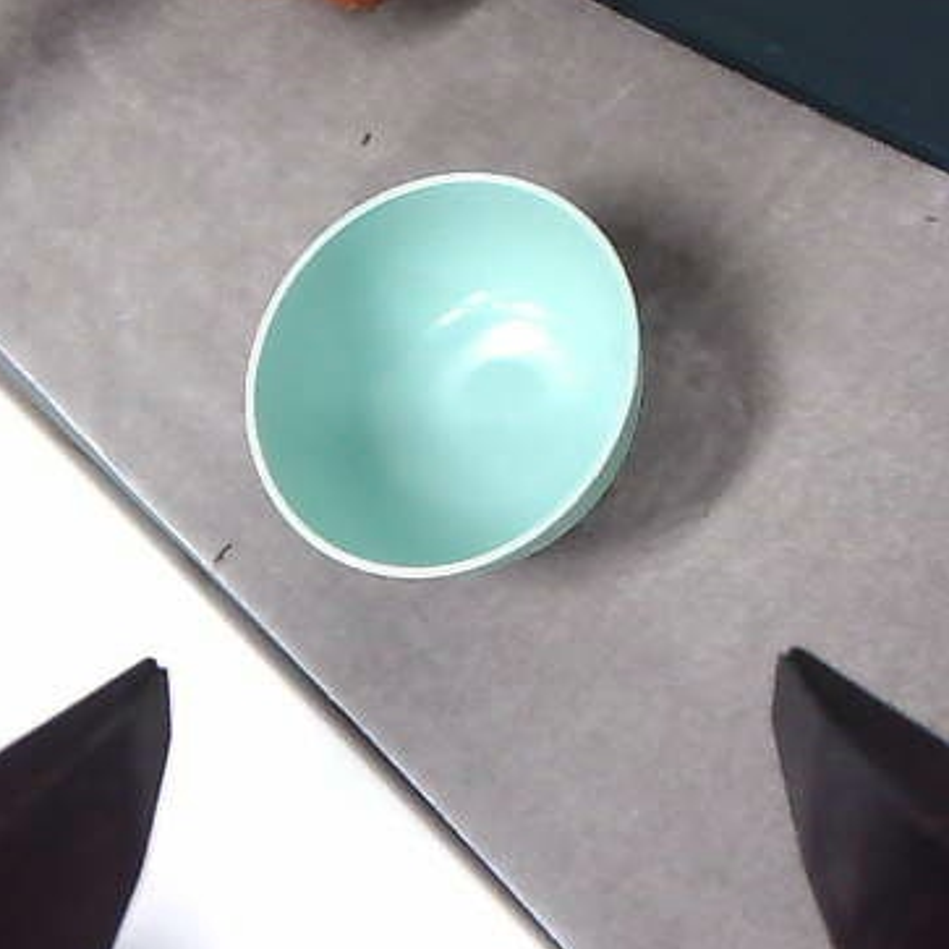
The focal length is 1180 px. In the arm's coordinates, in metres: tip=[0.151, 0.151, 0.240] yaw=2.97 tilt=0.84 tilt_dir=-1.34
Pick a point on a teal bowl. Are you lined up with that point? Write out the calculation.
Teal bowl: at (443, 375)
Spot straight below the gripper: (806, 813)
Offset right in the image ≈ -0.100 m
Offset up in the image ≈ 0.136 m
Image right, in the arm's axes = (cos(yaw), sin(yaw)) = (cos(2.97), sin(2.97)) = (-0.985, 0.171)
Image up, in the arm's axes = (-sin(yaw), cos(yaw)) = (-0.171, -0.985)
Move = offset right × image right + offset up × image up = -0.100 × (-0.985, 0.171) + 0.136 × (-0.171, -0.985) = (0.075, -0.151) m
New position = tip + move = (0.151, 0.151) + (0.075, -0.151) = (0.226, 0.000) m
Distance to move = √(0.075² + (-0.151)²) = 0.169 m
Lined up (within 0.02 m)? 0.169 ≥ 0.02, so no
